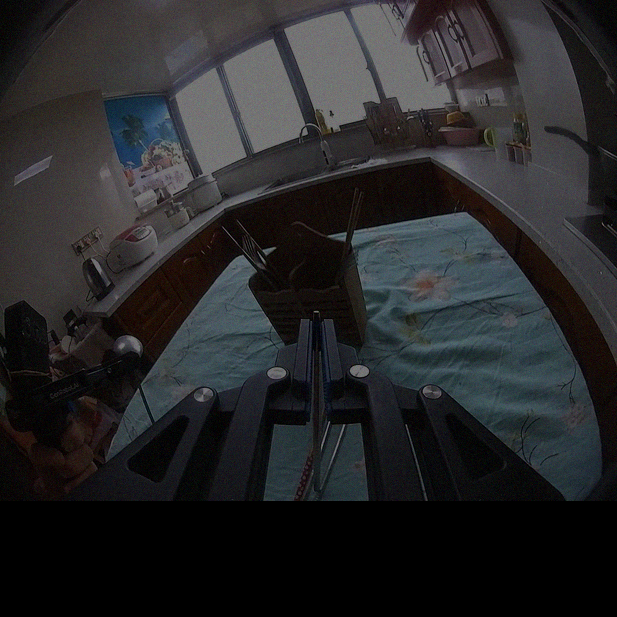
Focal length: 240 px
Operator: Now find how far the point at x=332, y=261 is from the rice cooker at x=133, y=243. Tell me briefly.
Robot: It comes to 1275 millimetres.
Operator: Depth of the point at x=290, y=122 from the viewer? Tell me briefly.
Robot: Depth: 1871 millimetres.
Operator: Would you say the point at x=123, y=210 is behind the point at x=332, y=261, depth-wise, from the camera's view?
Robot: Yes.
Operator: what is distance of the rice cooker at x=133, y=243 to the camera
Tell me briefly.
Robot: About 1061 millimetres.
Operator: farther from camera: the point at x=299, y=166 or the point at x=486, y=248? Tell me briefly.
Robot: I think the point at x=299, y=166.
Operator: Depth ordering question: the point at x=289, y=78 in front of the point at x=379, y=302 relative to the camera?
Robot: No.
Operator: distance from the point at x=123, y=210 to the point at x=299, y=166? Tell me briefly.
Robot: 1473 millimetres
